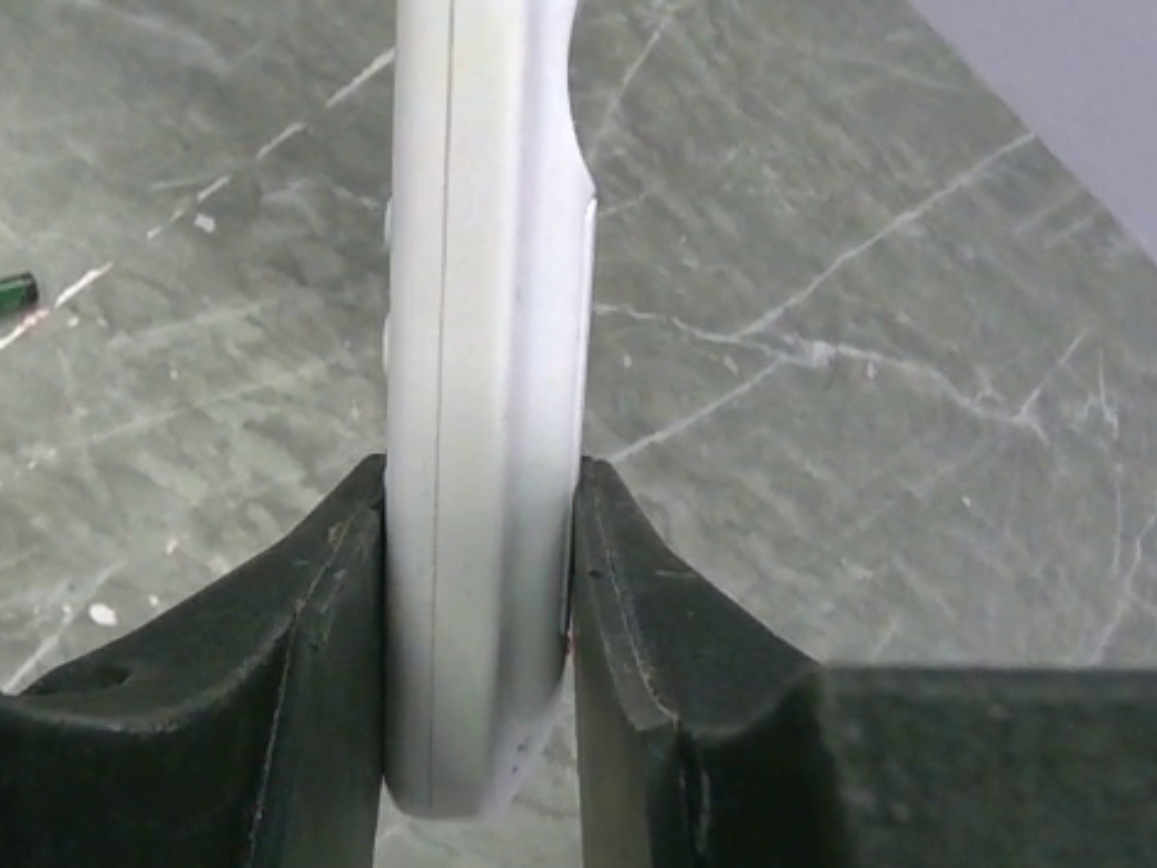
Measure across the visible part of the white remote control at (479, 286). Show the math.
Physical span ~ 2.2 cm
Edge pixels: (391, 283), (591, 291)
Apparent span = sqrt((591 - 391)**2 + (291 - 283)**2) = 200 px
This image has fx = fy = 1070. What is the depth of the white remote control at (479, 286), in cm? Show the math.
Depth = focal length * physical span / apparent span = 1070 * 2.2 / 200 = 11.8 cm
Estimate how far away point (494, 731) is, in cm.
12.0
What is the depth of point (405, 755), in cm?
12.1
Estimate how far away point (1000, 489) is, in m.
0.526
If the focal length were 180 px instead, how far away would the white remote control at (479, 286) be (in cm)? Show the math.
Depth = focal length * physical span / apparent span = 180 * 2.2 / 200 = 2.0 cm
